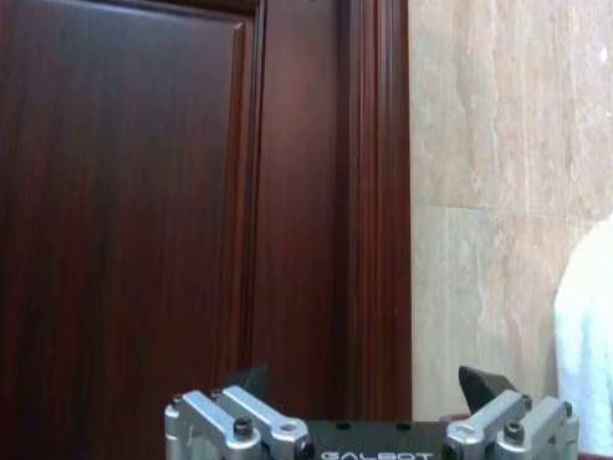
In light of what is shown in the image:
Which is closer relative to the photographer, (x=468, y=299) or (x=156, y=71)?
(x=468, y=299)

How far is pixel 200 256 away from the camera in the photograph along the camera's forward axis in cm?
55.8

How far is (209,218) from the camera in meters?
0.57

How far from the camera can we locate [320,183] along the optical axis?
591 mm

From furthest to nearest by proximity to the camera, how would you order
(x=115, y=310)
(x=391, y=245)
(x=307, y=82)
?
1. (x=307, y=82)
2. (x=115, y=310)
3. (x=391, y=245)

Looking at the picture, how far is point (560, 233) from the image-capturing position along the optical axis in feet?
1.69

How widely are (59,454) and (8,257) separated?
19.0 centimetres

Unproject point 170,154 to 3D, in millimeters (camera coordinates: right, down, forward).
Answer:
(-182, -76, 575)

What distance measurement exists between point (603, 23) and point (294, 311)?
55.3cm

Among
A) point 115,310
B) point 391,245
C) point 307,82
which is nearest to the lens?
point 391,245

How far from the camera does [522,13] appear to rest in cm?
56.2

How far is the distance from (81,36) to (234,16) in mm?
205

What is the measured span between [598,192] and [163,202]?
0.59m

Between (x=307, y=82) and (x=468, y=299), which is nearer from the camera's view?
(x=468, y=299)

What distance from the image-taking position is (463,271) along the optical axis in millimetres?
498

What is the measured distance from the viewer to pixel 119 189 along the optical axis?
22.10 inches

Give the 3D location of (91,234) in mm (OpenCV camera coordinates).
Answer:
(-273, 5, 549)

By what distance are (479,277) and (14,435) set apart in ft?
1.89

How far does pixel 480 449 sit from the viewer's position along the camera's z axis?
0.12 m

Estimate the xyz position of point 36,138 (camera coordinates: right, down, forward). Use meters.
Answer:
(-0.344, -0.087, 0.560)

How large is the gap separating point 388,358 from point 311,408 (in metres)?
0.13

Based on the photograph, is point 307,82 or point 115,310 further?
point 307,82

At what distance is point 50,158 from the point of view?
558 mm
